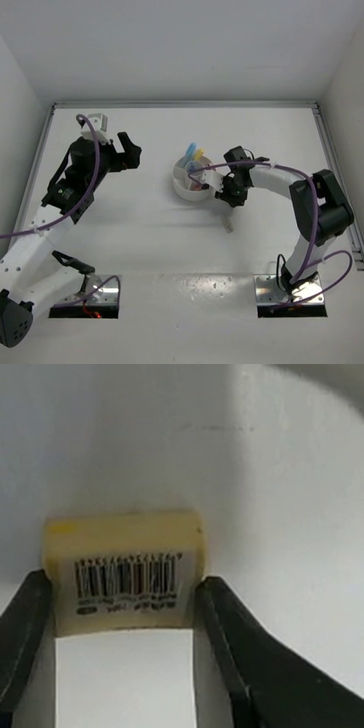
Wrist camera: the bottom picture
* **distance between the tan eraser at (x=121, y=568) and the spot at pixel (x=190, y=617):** 19 mm
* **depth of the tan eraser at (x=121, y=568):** 141 mm
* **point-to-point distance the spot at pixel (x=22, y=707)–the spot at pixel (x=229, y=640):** 34 mm
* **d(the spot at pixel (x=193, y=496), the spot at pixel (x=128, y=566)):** 19 mm
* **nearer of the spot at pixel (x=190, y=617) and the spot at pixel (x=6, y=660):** the spot at pixel (x=6, y=660)
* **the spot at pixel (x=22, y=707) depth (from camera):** 86 mm
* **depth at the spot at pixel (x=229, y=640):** 107 mm
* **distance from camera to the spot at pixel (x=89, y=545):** 139 mm
